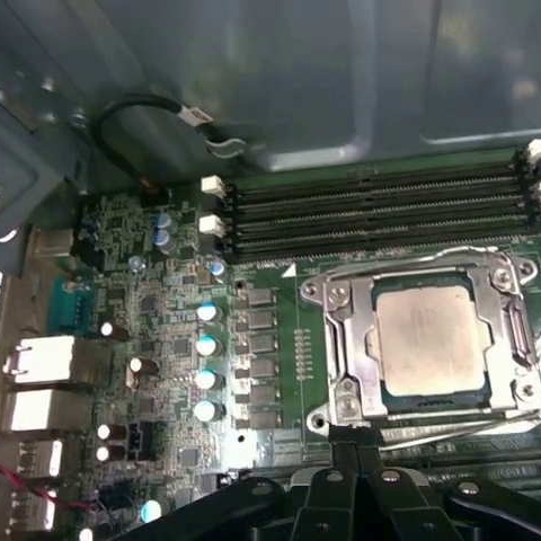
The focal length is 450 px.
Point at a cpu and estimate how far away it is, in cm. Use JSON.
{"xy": [431, 339], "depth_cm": 18.1}
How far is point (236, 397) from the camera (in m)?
0.188
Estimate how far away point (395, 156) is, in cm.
22.1
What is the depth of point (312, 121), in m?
0.196
